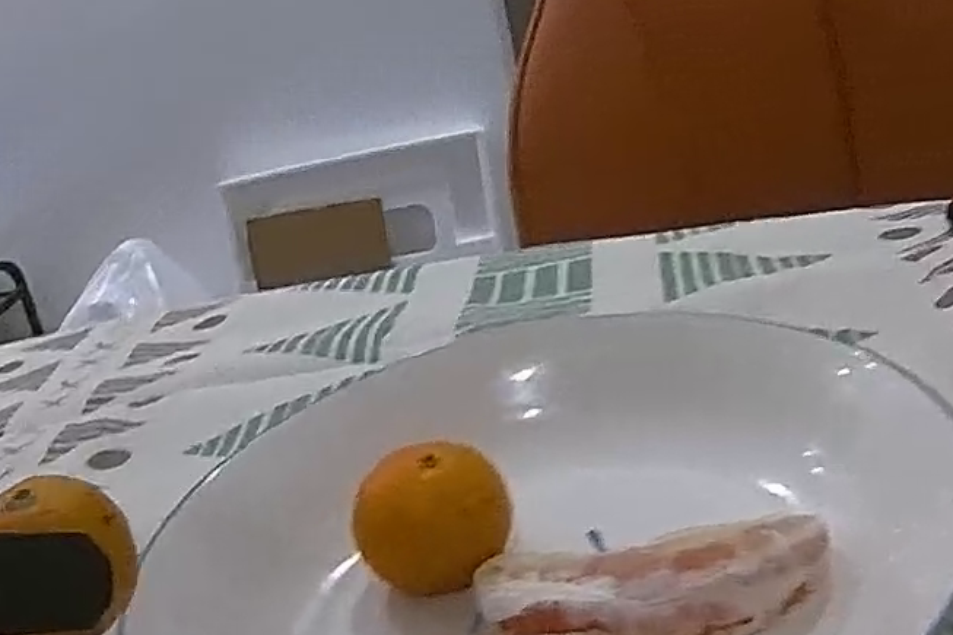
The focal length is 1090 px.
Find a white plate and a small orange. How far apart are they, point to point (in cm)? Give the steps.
White plate: at (653, 425), depth ≈ 32.5 cm
Small orange: at (434, 504), depth ≈ 28.0 cm
Offset in the image plane ≈ 6.3 cm
Depth offset = 32.5 - 28.0 = 4.5 cm
Total distance = √(offset in the image plane² + depth offset²) = √(6.3² + 4.5²) = 7.7 cm
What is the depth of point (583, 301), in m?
0.463
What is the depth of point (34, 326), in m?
1.908
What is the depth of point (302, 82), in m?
1.707
